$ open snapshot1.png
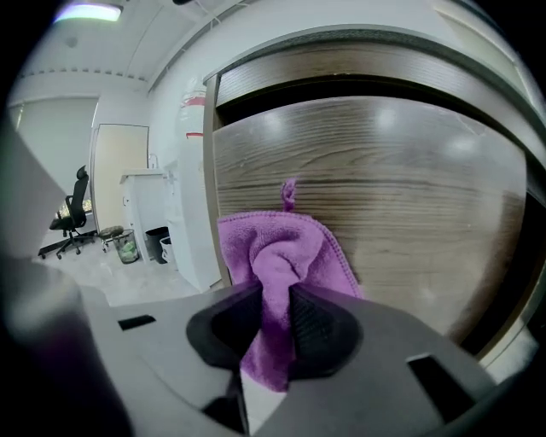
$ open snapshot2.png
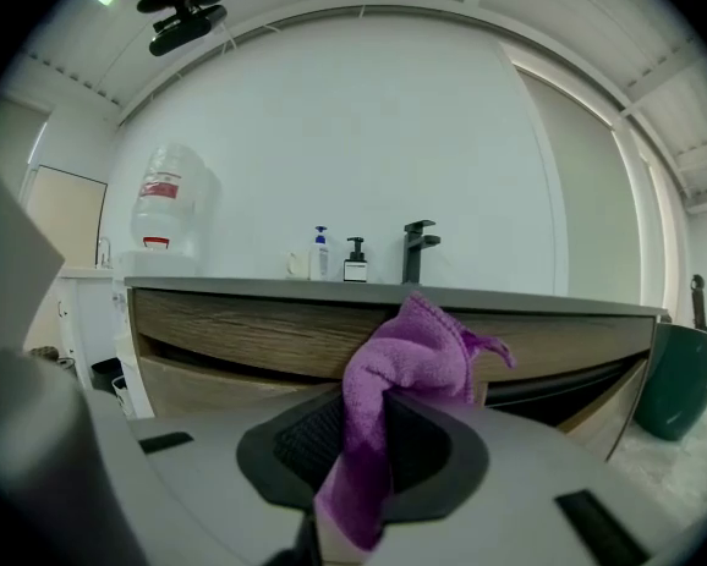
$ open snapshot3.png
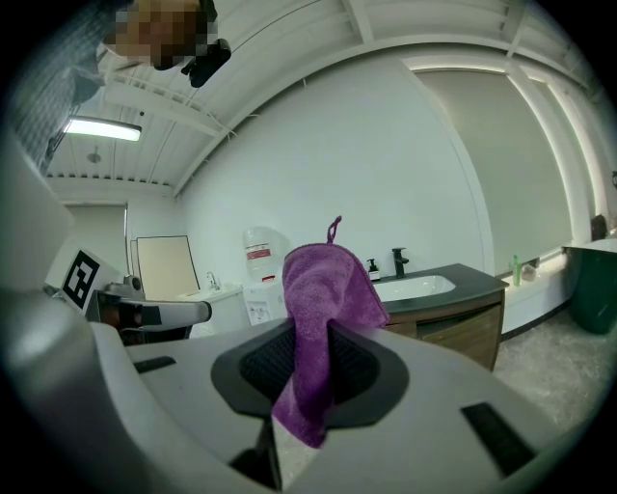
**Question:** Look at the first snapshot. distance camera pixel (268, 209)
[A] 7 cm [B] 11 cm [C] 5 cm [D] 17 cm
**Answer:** B

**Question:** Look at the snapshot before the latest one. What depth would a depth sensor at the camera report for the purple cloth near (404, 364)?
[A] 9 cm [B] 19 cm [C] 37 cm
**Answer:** A

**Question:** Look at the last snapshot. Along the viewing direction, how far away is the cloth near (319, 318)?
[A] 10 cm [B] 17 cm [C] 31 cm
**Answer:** A

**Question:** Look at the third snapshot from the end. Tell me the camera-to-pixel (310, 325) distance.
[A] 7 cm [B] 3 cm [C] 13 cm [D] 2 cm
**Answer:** A

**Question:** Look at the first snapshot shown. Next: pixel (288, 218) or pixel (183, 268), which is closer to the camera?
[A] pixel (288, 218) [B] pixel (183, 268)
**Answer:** A

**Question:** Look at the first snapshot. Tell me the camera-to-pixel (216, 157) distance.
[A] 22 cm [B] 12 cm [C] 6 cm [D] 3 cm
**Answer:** B

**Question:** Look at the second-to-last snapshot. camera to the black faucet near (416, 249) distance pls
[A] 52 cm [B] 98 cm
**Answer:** A

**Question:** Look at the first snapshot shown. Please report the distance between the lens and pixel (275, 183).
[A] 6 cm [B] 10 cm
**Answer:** B

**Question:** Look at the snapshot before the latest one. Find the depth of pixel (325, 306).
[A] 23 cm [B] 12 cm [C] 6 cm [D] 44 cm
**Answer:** B

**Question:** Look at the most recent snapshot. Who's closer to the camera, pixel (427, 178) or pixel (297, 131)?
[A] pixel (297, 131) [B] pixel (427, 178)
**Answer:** B

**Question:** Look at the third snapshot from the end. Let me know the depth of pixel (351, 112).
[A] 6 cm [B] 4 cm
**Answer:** A

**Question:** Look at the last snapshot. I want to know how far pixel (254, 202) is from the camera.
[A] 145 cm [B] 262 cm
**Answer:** A

